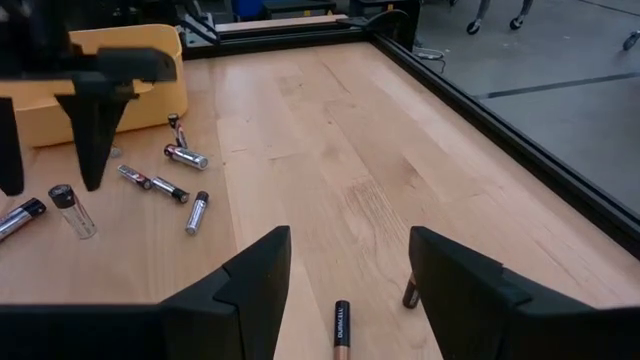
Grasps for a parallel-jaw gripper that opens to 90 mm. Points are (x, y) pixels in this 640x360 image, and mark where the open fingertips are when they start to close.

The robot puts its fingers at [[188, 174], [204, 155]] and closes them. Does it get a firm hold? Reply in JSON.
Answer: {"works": true}

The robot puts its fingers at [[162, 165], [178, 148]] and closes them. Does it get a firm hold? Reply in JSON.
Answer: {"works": false, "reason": "blocked"}

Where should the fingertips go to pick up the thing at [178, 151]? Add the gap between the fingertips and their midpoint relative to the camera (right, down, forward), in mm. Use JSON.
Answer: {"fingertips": [[151, 153], [222, 167]], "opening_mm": 84, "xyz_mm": [-144, -22, 342]}

